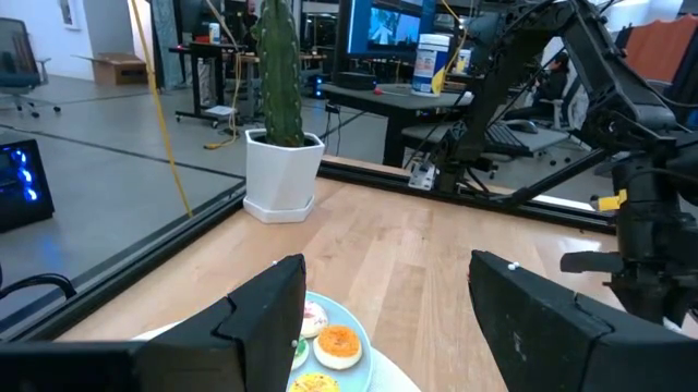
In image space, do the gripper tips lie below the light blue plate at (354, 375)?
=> no
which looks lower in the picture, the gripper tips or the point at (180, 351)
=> the point at (180, 351)
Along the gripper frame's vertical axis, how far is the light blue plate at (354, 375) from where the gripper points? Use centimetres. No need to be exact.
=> down: 22
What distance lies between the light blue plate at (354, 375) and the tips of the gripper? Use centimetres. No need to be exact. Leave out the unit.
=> 28
